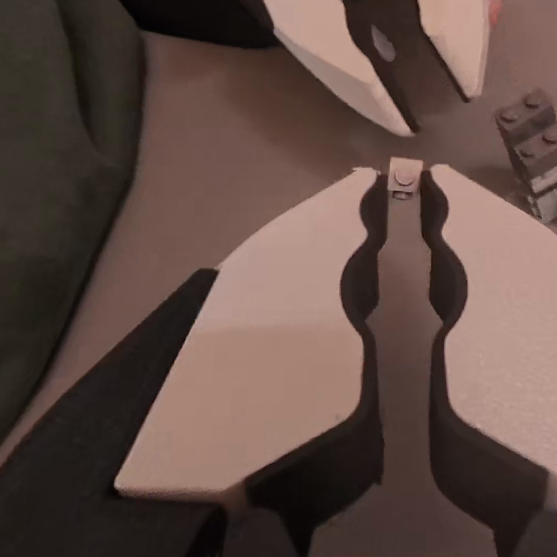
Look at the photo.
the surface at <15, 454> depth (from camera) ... 8 centimeters
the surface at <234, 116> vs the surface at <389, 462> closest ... the surface at <389, 462>
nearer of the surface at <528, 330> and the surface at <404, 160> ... the surface at <528, 330>
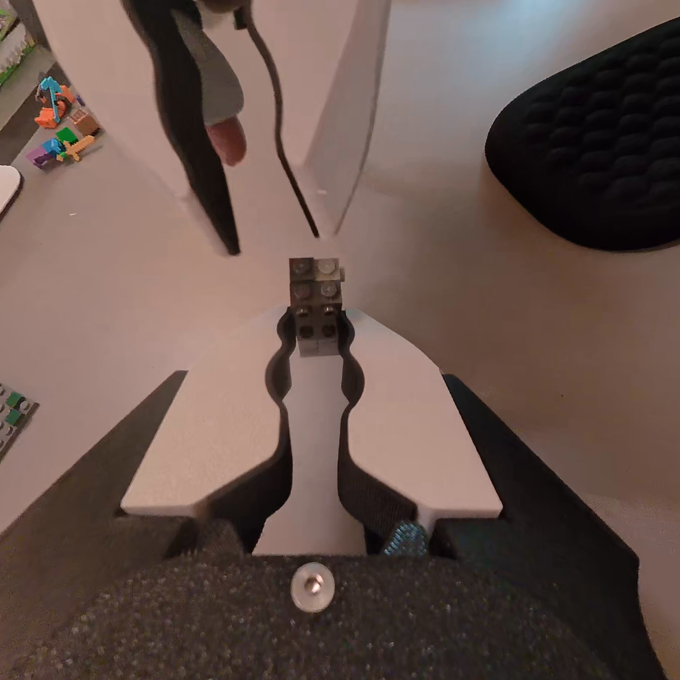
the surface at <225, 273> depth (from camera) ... 23 centimeters
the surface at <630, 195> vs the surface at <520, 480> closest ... the surface at <520, 480>
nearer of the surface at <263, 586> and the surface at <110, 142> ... the surface at <263, 586>
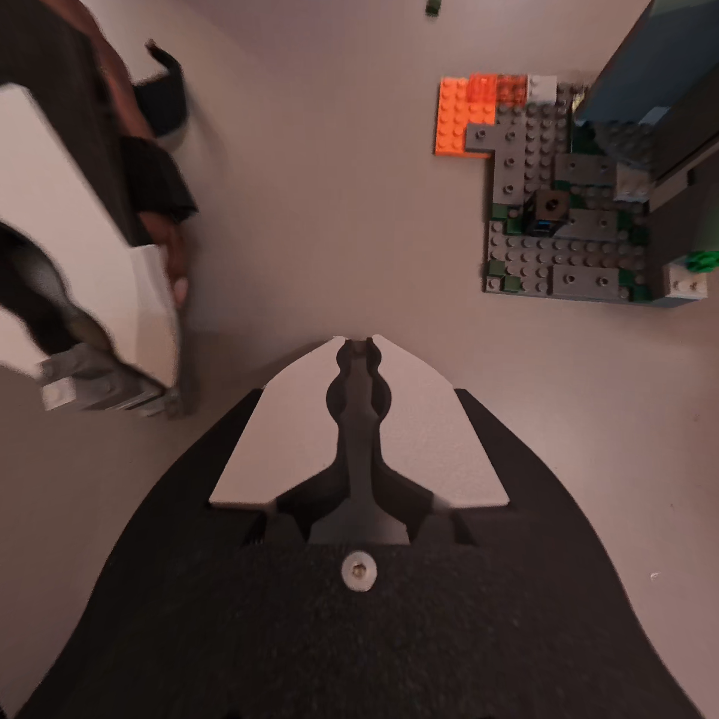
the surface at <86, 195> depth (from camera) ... 9 centimeters
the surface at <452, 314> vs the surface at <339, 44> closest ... the surface at <452, 314>
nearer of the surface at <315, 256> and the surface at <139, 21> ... the surface at <315, 256>
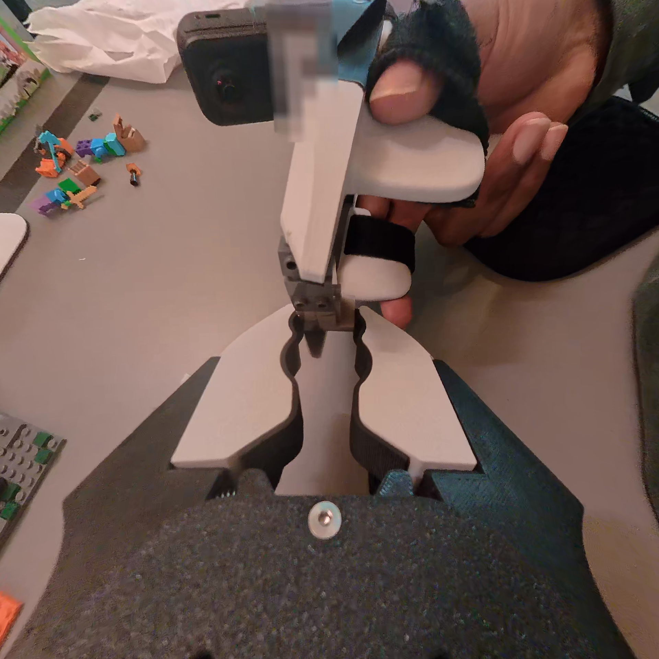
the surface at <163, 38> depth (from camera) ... 30 centimeters
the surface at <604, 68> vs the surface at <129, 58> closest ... the surface at <604, 68>
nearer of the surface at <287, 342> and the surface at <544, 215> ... the surface at <287, 342>
